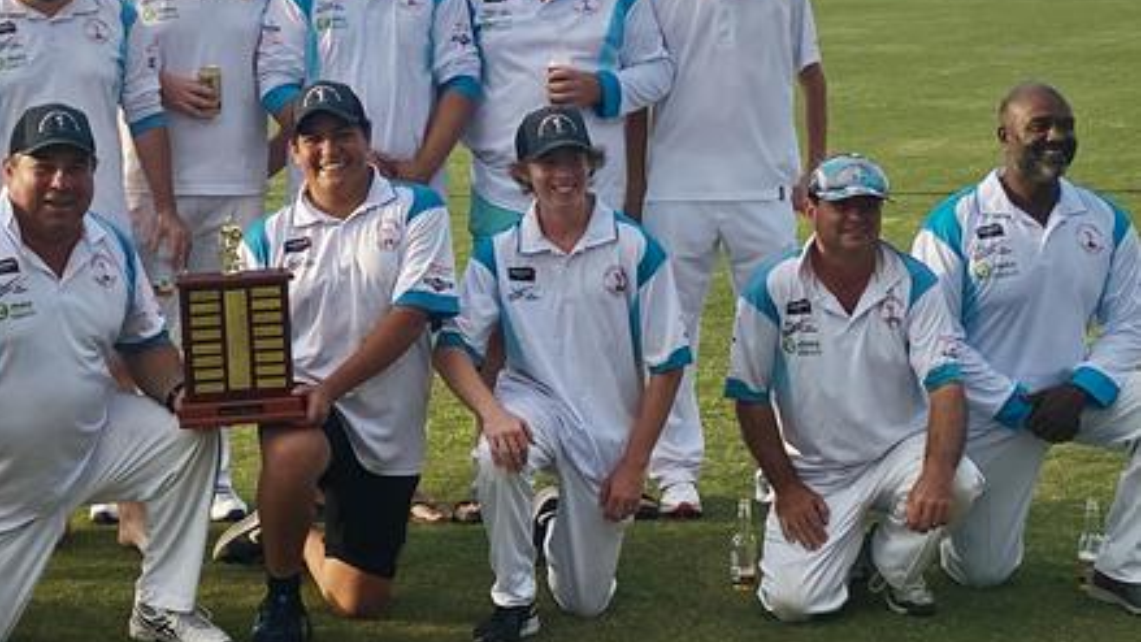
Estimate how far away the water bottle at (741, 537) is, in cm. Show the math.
Edge pixels: (743, 496), (743, 588)
True size: about 28.8 cm
Size in the image = 588 - 496 = 92 px
Focal length: about 1880 px
Depth = focal length * true size / size in the image = 1880 * 28.8 / 92 = 588.5 cm
